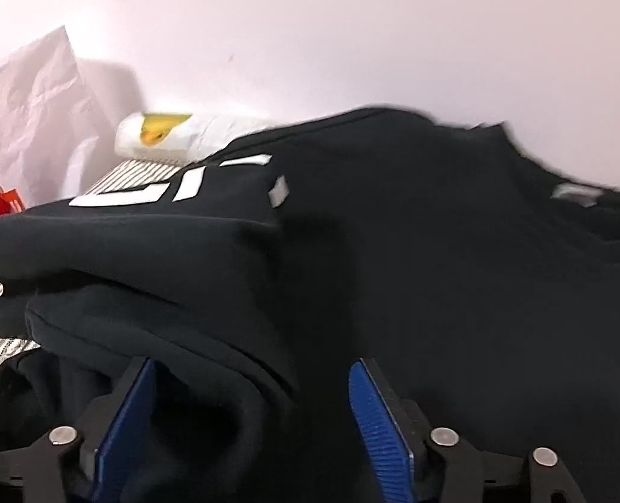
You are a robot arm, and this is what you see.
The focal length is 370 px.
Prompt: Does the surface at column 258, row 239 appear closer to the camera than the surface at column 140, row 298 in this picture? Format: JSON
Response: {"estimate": false}

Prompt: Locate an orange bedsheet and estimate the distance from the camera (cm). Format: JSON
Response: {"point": null, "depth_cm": null}

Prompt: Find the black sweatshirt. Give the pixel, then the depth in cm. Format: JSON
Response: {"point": [516, 292], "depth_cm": 19.9}

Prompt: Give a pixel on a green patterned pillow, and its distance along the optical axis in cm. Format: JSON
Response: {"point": null, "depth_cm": null}

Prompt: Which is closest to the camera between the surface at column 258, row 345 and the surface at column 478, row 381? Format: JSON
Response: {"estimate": "surface at column 258, row 345"}

